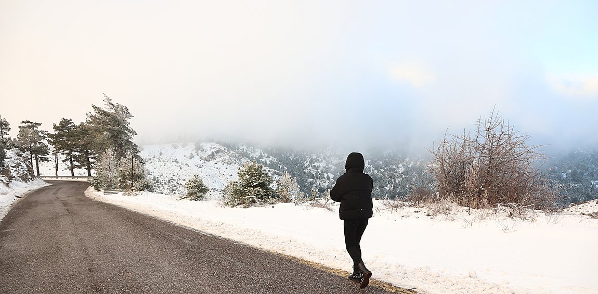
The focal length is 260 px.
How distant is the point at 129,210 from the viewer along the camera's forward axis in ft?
45.8

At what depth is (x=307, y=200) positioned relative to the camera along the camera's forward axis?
1688cm

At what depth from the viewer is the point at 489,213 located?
8289 millimetres

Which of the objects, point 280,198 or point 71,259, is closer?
point 71,259

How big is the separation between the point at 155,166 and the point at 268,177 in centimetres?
5631

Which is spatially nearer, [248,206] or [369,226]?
[369,226]

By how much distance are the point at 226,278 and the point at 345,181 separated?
8.46 ft

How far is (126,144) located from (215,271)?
1443 inches

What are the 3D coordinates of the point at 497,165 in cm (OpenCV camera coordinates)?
(716, 66, 952)

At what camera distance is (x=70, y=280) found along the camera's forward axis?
4.56 m

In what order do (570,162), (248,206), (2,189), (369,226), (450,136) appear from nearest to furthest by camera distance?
(369,226) → (450,136) → (248,206) → (2,189) → (570,162)

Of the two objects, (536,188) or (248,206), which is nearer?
(536,188)

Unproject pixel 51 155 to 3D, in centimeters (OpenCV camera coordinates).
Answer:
(-7328, 246, 7825)

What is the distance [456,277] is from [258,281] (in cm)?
325

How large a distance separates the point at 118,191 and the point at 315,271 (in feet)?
92.6

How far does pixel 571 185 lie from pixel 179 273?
1275 centimetres

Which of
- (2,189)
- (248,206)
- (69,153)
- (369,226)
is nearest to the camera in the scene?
(369,226)

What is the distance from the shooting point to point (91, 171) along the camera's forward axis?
68.9 meters

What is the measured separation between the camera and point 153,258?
5688 millimetres

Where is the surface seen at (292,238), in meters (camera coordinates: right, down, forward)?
(-0.18, 2.48, 7.18)

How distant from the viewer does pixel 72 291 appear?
414cm

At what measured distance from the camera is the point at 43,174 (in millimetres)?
66062

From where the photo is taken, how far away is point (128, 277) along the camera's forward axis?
4.64 metres
